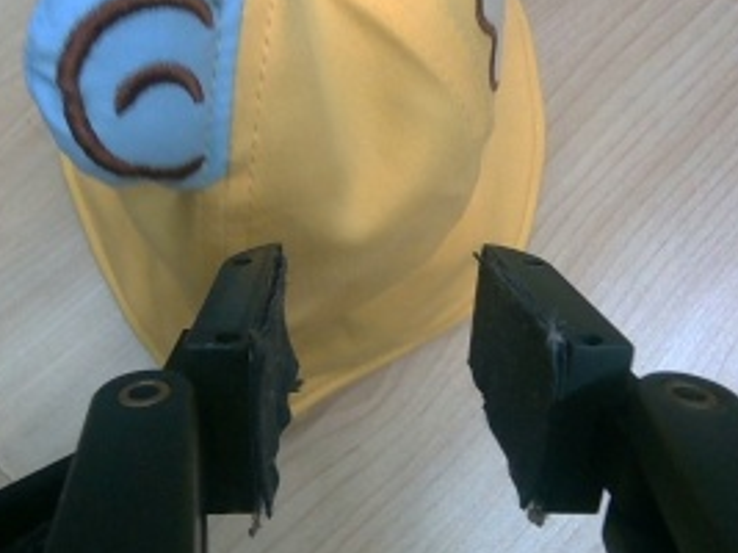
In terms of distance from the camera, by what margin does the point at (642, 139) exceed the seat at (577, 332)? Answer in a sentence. I'd need a view that shows the seat, and this one doesn't.
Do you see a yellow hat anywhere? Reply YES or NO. YES.
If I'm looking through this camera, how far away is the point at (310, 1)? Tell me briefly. Approximately 4.8 inches.
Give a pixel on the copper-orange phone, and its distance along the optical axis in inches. No copper-orange phone in view, so I can't say.
